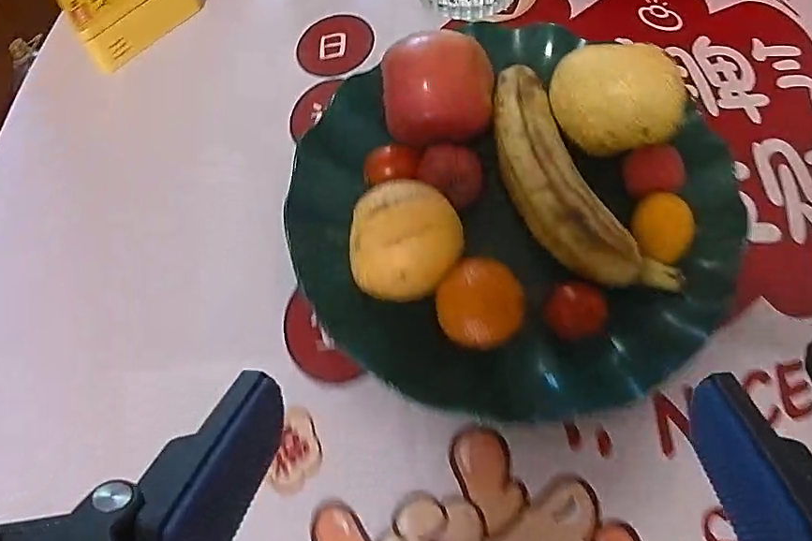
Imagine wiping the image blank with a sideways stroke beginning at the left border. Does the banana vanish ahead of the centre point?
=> No.
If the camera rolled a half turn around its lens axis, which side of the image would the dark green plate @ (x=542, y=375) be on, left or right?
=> Left.
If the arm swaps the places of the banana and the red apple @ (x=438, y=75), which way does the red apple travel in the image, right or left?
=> Right.
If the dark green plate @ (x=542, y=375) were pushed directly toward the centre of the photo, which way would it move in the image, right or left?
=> Left.
